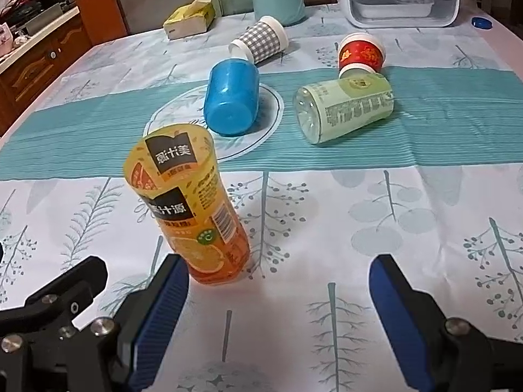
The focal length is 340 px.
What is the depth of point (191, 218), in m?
0.212
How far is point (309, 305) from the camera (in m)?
0.248
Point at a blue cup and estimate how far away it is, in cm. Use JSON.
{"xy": [233, 85], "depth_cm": 40.3}
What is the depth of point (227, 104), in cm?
38.5
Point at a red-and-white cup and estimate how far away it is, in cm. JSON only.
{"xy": [360, 50], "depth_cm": 42.1}
